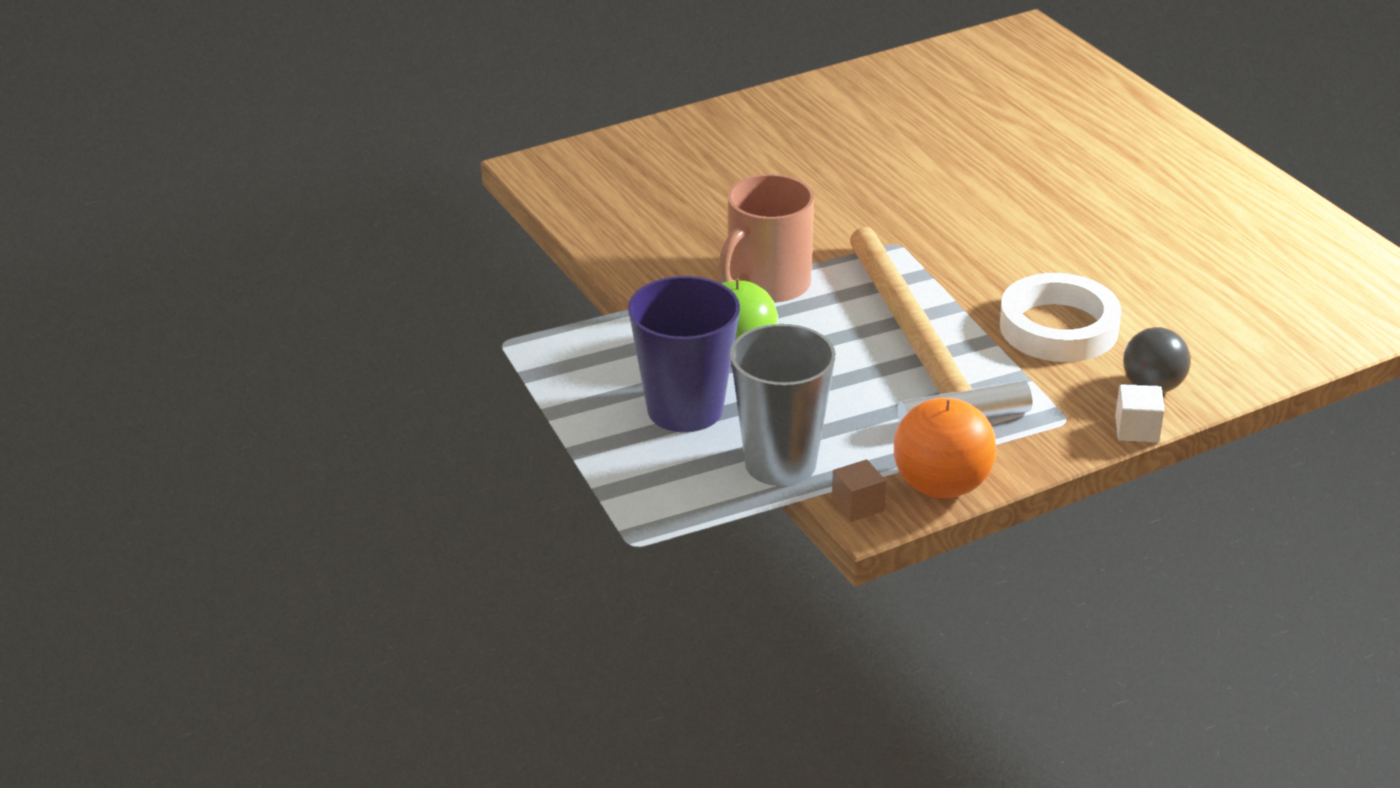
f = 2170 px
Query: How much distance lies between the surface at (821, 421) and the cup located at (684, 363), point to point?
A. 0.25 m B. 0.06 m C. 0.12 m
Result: C
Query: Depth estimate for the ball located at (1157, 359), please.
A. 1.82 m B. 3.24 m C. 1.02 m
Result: A
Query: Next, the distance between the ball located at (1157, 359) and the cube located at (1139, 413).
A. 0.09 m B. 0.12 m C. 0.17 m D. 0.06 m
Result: D
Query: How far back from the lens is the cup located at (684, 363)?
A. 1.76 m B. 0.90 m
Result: A
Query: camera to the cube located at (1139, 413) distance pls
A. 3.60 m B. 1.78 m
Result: B
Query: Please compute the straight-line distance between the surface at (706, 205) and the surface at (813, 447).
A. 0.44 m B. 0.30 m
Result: A
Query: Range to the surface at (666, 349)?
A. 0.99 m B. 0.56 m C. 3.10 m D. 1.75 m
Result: D
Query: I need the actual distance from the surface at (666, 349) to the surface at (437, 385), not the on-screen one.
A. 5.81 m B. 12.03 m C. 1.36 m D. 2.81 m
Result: C
